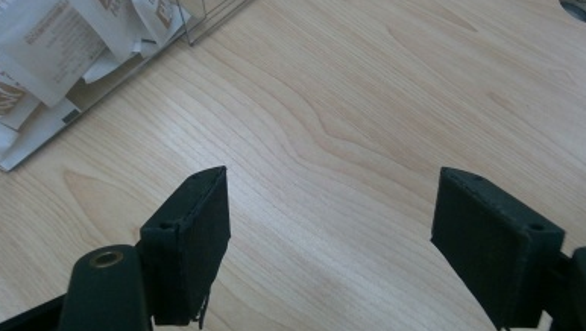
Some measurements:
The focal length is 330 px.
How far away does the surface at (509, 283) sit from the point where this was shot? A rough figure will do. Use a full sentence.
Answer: From where the picture was taken, the surface at (509, 283) is about 7 centimetres away.
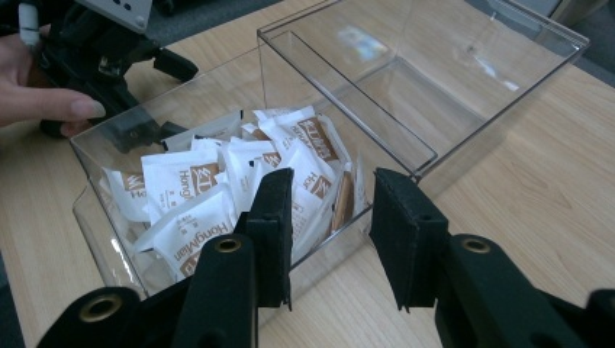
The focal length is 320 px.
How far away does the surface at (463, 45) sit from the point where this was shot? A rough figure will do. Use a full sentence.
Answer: From where the picture was taken, the surface at (463, 45) is about 31 centimetres away.
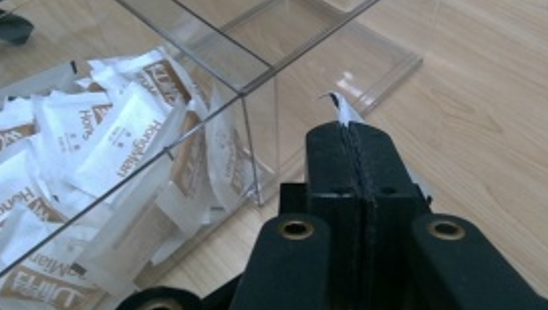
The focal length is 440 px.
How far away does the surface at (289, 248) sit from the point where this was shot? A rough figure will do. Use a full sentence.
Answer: From where the picture was taken, the surface at (289, 248) is about 7 centimetres away.
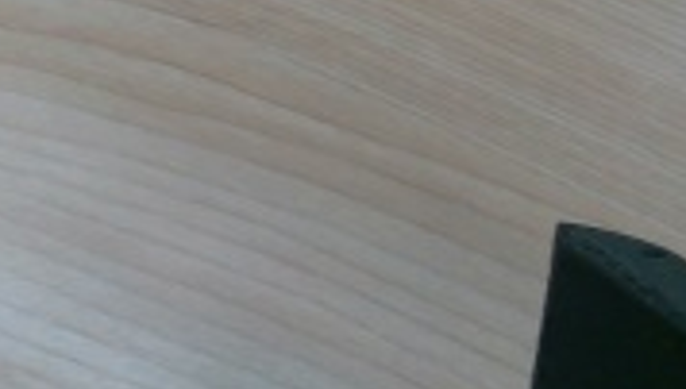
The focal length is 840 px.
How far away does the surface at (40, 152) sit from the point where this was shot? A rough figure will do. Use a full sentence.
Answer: From where the picture was taken, the surface at (40, 152) is about 16 centimetres away.
